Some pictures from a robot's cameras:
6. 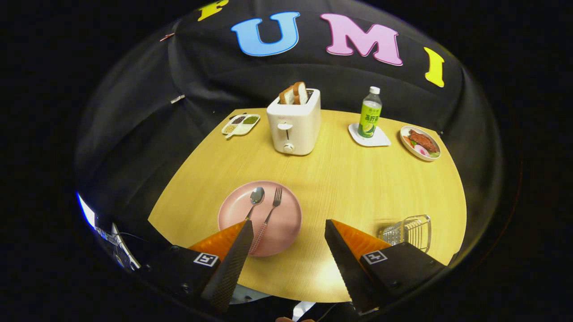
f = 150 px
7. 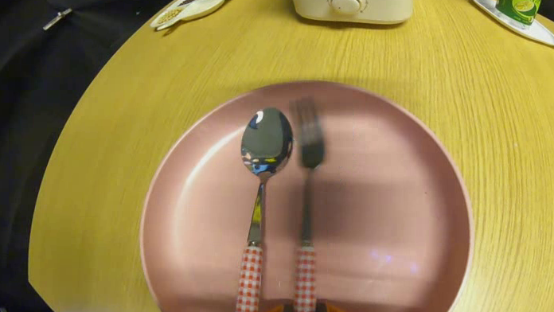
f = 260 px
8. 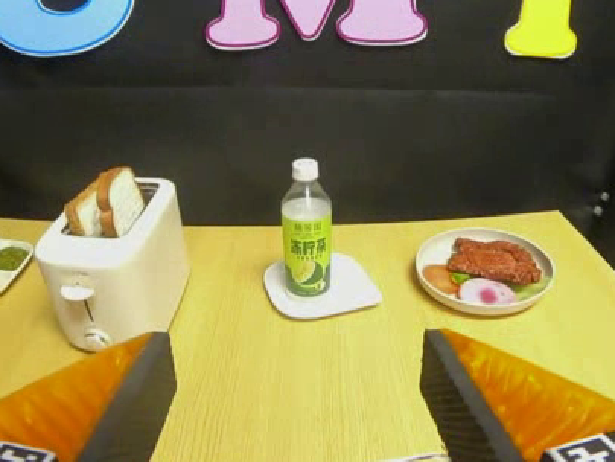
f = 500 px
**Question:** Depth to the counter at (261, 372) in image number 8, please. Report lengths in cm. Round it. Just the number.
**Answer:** 54

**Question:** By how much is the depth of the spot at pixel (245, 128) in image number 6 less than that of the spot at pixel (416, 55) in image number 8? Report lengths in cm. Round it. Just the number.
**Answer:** 18

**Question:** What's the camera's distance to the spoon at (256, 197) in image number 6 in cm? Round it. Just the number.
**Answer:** 35

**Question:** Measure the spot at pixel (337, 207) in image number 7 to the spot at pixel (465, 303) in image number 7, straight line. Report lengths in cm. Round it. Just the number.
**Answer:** 11

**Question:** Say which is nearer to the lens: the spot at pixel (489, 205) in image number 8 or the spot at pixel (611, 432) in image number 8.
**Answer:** spot at pixel (611, 432) in image number 8

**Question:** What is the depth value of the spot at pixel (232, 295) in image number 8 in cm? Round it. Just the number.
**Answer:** 68

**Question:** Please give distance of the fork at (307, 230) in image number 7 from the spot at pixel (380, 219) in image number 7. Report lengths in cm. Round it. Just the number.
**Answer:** 4

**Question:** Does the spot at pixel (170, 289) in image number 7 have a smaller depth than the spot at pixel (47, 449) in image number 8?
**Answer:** no

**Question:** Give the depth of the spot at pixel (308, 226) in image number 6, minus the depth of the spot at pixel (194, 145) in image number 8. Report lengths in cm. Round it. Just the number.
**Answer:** -53

